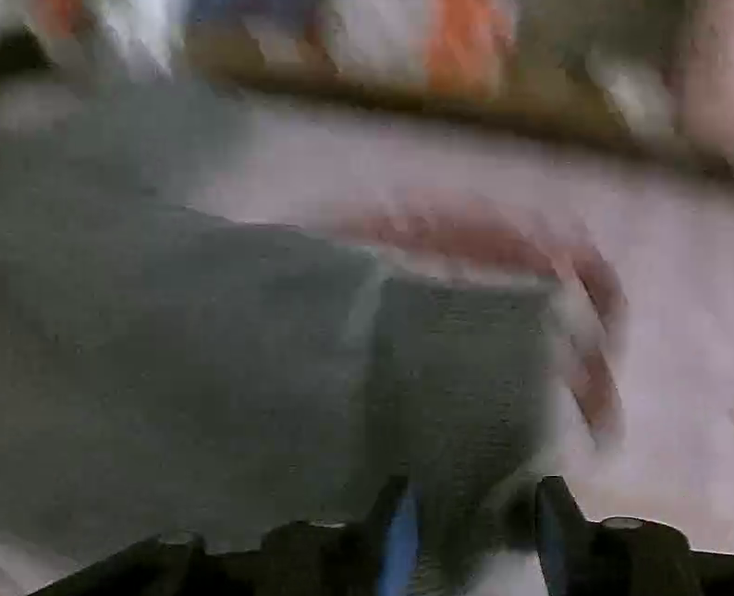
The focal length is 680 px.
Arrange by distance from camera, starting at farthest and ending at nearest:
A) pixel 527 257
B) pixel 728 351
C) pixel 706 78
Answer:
1. pixel 706 78
2. pixel 527 257
3. pixel 728 351

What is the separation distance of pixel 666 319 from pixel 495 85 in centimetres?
29.1

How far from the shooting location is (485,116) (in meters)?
0.572

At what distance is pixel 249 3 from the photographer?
663 mm

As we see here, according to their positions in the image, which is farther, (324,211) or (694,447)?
(324,211)

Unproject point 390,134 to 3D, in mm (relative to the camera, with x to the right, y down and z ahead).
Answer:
(17, -132, 551)

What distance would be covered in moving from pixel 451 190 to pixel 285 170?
0.121 metres

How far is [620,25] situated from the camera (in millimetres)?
517

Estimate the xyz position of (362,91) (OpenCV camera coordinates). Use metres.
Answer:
(-0.007, -0.187, 0.612)

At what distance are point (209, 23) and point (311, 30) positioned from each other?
0.438 feet

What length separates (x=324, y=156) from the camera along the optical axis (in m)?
0.513

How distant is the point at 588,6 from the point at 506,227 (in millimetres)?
247

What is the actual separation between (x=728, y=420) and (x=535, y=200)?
8.76 inches

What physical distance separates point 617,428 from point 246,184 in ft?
1.006

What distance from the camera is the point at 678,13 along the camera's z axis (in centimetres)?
49.2

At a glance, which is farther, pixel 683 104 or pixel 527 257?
pixel 683 104

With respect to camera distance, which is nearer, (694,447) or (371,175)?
(694,447)

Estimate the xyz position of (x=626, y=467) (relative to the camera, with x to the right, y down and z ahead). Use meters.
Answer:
(0.099, 0.066, 0.249)

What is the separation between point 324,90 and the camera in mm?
620

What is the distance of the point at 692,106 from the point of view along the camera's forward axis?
1.516 ft

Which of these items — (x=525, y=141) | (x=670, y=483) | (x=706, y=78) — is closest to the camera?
(x=670, y=483)

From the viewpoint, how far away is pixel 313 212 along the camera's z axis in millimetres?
434

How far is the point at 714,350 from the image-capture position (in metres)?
0.311
